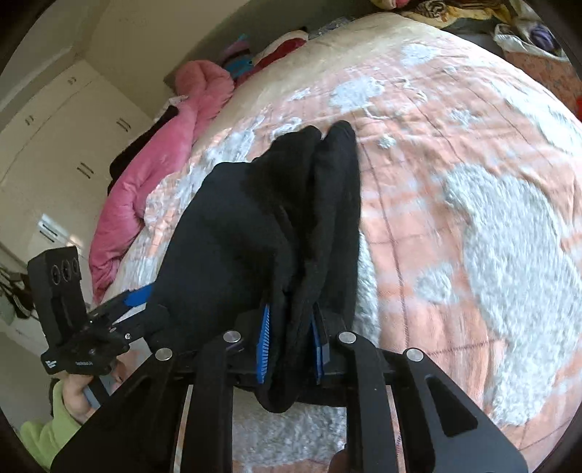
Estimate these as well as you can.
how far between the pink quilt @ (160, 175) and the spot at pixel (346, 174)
about 0.721 m
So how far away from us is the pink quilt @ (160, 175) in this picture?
about 0.658 m
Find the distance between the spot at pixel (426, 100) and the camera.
about 0.185 m
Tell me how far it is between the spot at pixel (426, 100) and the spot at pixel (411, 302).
about 0.228 m
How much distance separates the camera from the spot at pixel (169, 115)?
about 0.783 m
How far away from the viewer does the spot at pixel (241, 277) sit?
about 0.139 m
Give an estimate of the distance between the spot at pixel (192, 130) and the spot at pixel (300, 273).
about 0.925 m
